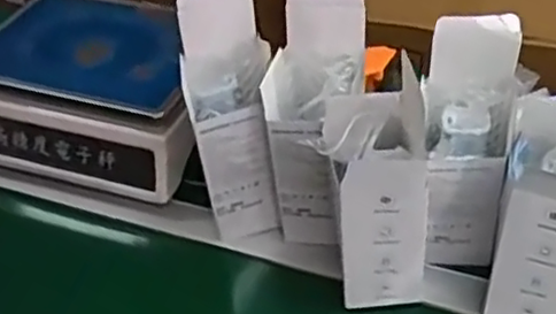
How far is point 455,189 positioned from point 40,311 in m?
0.519

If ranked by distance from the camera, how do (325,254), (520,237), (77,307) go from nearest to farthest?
(520,237)
(325,254)
(77,307)

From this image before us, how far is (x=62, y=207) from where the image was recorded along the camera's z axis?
84.6 centimetres

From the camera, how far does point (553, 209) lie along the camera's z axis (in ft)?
1.870

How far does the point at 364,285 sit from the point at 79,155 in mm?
341

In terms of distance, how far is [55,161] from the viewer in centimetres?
82.7

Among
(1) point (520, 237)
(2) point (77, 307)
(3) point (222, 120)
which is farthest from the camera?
(2) point (77, 307)

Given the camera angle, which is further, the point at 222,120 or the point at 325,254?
the point at 325,254

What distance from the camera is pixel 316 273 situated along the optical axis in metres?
0.783

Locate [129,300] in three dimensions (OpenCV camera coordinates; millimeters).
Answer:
(-167, 161, 862)

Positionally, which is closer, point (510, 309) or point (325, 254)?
point (510, 309)

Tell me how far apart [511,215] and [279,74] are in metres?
0.230

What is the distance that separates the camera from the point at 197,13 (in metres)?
0.671

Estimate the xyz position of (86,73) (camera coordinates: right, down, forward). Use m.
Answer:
(-0.205, -0.090, 0.818)

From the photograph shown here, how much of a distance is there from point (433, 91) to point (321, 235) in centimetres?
19.8

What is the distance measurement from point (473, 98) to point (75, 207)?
44.9 cm

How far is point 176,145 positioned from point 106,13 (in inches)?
8.56

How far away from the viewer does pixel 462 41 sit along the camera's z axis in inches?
23.40

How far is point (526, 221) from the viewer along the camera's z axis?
591 mm

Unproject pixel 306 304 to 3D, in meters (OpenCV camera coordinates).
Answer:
(0.030, 0.155, 0.803)

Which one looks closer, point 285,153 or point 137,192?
point 285,153

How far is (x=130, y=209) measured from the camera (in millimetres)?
825

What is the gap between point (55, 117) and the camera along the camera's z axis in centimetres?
82.1
